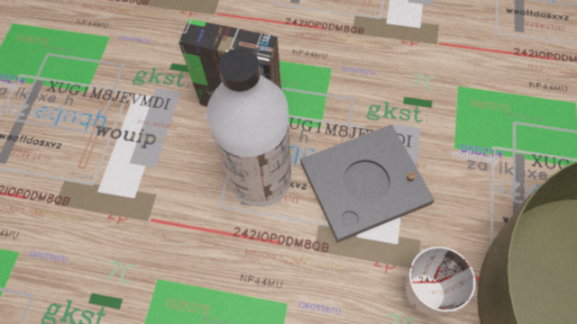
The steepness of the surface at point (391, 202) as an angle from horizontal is 0 degrees.
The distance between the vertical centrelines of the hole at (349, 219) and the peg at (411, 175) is 0.08 m.
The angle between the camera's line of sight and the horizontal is 65 degrees.
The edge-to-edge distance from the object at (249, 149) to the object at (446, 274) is 0.15 m.
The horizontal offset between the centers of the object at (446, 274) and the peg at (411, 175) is 0.12 m.
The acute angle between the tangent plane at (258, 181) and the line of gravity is 0 degrees.
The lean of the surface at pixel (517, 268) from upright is 90 degrees.
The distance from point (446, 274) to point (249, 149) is 0.23 m.
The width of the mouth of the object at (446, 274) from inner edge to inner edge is 0.05 m.
